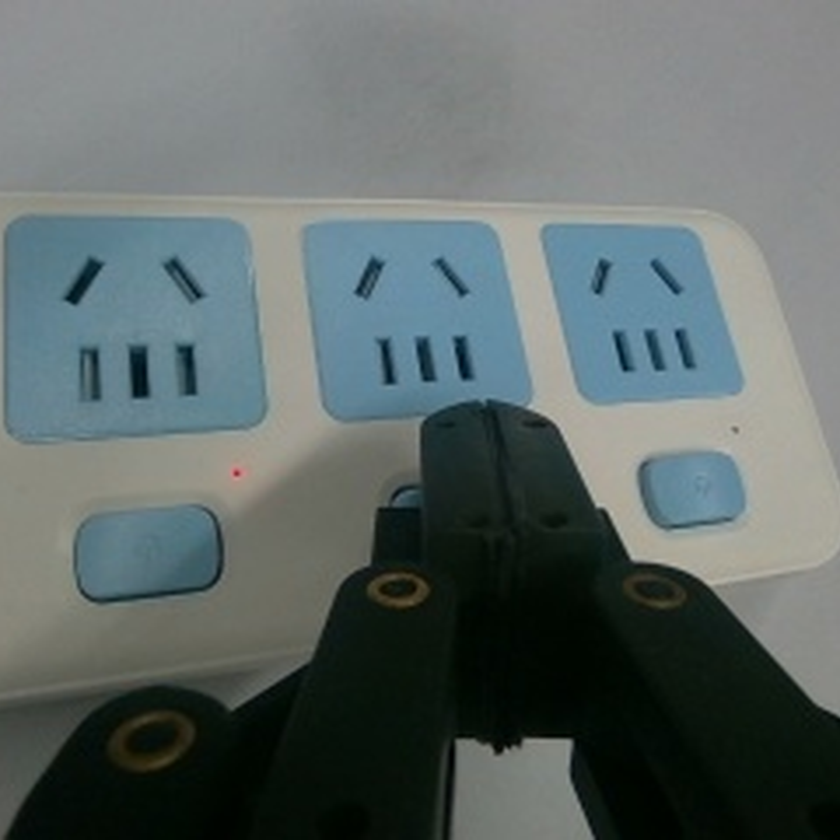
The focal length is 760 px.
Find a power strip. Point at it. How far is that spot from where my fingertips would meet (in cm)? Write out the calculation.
Where the fingertips would meet: at (477, 470), depth ≈ 11.4 cm
Power strip: at (64, 404), depth ≈ 10.1 cm
Forward = object depth - fingertip depth = 10.1 - 11.4 = -1.3 cm
Right of the fingertips ≈ -5.6 cm
Down from the fingertips ≈ -1.0 cm
Straight-line distance = √(forward² + right² + down²) = √((-1.3)² + (-5.6)² + (-1.0)²) = 5.8 cm
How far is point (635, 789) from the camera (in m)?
0.07
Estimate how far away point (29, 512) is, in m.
0.10
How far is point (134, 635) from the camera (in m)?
0.10
